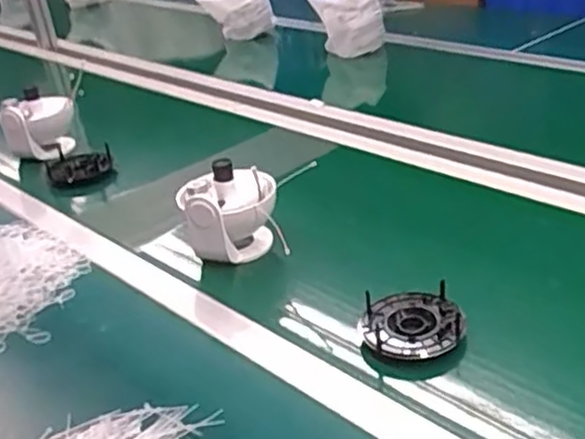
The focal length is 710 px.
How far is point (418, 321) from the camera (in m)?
0.684
